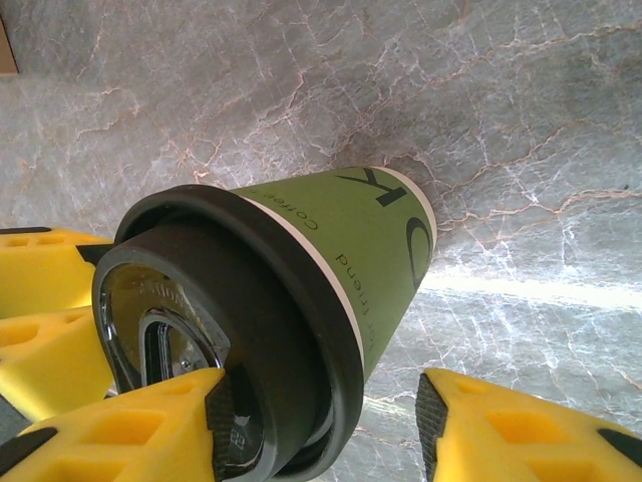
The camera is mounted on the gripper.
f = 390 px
Prompt: which is deeper the point at column 386, row 319 or the point at column 276, row 47
Response: point at column 276, row 47

Prompt: which is deeper the point at column 368, row 282 or the point at column 414, row 143
Response: point at column 414, row 143

Prompt: The point at column 414, row 143 from the point at column 368, row 282, distance, in cm? A rough figure will do.
Response: 9

Prompt: Can you tell me which is farther away, the point at column 457, row 304 or the point at column 579, row 198?
Response: point at column 457, row 304

